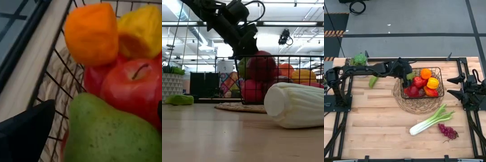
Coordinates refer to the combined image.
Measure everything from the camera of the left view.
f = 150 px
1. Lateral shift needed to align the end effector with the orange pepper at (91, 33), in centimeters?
left: 1.5 cm
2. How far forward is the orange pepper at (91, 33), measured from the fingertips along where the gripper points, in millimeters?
57 mm
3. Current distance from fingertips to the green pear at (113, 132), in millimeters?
25 mm
